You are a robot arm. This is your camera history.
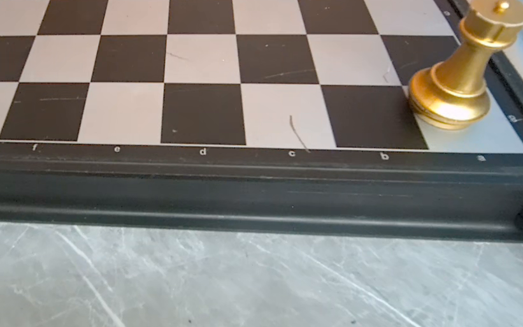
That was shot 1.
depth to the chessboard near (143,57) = 8.1 inches
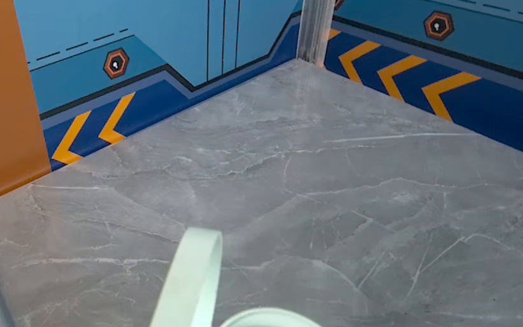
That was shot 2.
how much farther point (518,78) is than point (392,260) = 8.6 inches
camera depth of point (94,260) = 18.6 inches
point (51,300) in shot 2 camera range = 16.7 inches
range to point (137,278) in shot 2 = 18.3 inches
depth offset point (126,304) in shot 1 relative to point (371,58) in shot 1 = -2.1 inches
